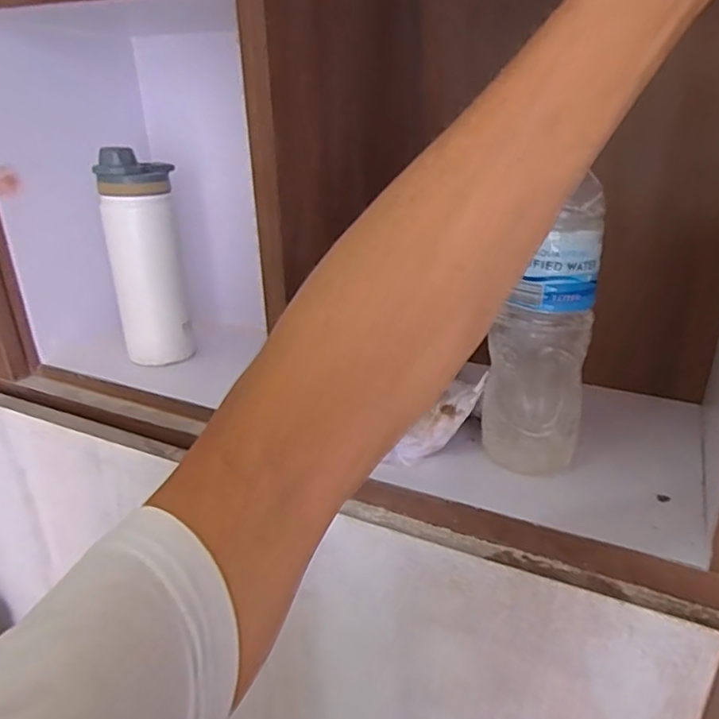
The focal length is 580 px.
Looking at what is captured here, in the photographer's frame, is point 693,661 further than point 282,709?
No

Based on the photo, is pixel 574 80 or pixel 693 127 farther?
pixel 693 127

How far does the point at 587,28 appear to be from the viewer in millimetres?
202

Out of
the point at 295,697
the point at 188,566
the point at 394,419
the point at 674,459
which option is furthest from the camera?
the point at 295,697

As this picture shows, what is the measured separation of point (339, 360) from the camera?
21.5 cm

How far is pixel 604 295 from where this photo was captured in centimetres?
54.9

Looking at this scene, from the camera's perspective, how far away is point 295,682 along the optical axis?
0.58m

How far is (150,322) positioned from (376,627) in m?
0.41

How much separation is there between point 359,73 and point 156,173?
0.831 feet

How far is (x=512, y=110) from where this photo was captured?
208 millimetres

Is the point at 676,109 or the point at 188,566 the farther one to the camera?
the point at 676,109

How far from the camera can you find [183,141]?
773 mm

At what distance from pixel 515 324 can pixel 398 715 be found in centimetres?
37.2

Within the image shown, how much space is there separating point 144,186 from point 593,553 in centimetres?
54.6

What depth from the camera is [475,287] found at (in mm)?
216

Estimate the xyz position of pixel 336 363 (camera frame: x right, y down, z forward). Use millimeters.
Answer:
(-8, 2, 215)

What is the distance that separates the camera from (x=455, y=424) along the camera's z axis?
464 mm

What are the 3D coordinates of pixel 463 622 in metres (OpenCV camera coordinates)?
(0.082, 0.204, 0.439)

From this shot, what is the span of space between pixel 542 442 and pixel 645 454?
0.335 ft

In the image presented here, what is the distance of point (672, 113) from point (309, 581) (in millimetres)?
513

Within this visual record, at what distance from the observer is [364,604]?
483 millimetres

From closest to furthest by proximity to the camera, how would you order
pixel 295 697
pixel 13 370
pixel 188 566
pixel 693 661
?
pixel 188 566 < pixel 693 661 < pixel 295 697 < pixel 13 370

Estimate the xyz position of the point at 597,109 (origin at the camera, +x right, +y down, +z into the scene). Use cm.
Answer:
(9.0, -9.4, 21.1)
